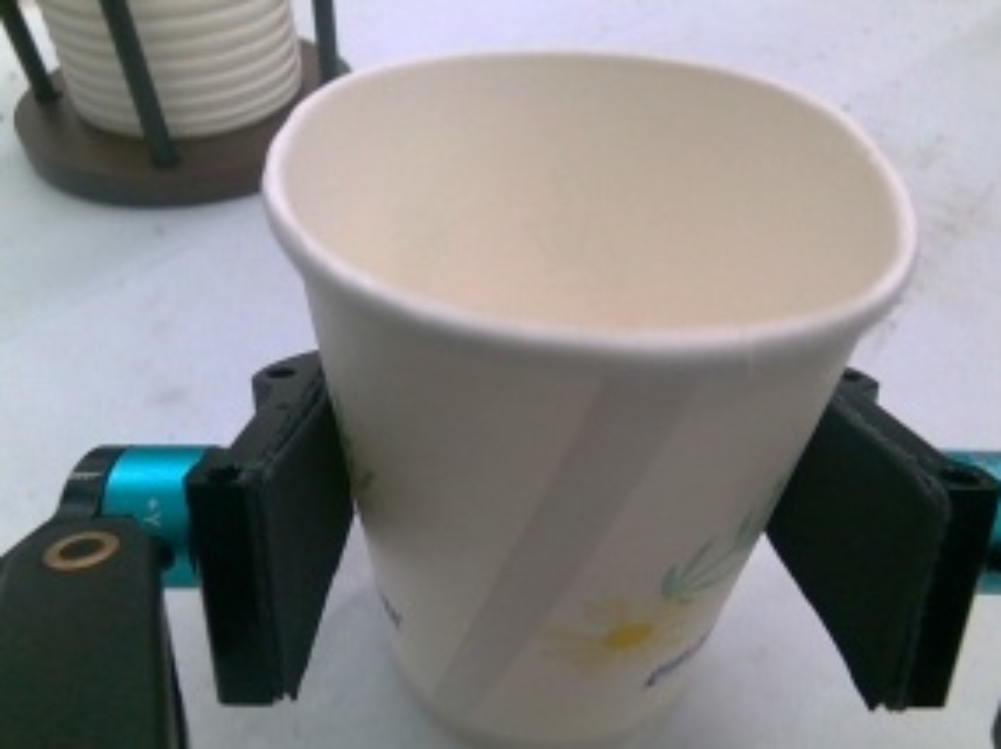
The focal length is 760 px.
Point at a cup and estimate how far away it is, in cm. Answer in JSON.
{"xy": [596, 232], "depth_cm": 10.5}
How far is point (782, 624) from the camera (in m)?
0.132
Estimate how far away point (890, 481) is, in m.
0.075
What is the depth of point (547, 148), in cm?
10.1
